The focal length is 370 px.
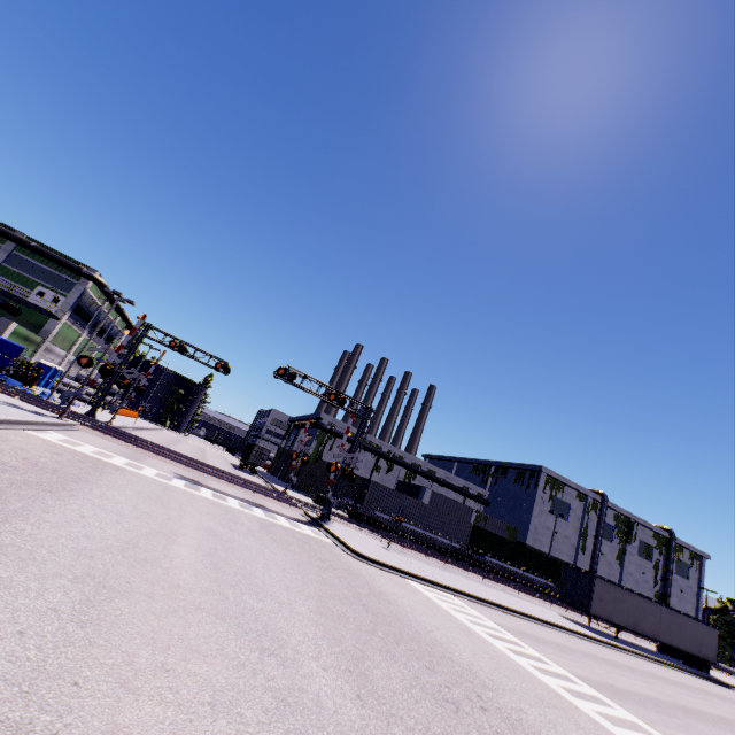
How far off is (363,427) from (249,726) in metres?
24.4

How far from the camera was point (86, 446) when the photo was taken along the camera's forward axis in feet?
57.1

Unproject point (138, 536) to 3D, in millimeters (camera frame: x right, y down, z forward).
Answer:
(-5202, 3846, 8344)

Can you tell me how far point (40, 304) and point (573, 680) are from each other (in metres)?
56.9

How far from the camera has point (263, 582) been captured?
8750mm

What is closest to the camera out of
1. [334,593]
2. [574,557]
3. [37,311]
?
[334,593]

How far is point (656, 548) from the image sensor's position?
60375mm

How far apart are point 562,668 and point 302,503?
22705mm

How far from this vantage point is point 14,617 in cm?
419

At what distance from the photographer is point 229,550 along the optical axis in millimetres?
10180

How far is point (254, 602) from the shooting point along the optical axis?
7.39 m

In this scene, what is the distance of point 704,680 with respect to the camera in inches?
1069

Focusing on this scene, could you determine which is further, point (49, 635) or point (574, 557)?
point (574, 557)

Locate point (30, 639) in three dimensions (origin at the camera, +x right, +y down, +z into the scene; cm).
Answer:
(-363, 293, 396)

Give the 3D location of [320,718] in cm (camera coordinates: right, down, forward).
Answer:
(-59, 445, 466)

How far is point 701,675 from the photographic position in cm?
2777

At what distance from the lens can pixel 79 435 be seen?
19703 millimetres

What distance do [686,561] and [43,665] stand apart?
88.2 m

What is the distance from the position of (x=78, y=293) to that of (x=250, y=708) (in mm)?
53604

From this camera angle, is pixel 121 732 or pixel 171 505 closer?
pixel 121 732

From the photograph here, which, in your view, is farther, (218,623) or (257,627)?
(257,627)

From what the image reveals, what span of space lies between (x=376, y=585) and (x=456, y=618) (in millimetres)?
3210

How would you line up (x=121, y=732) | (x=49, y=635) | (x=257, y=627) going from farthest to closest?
(x=257, y=627) → (x=49, y=635) → (x=121, y=732)
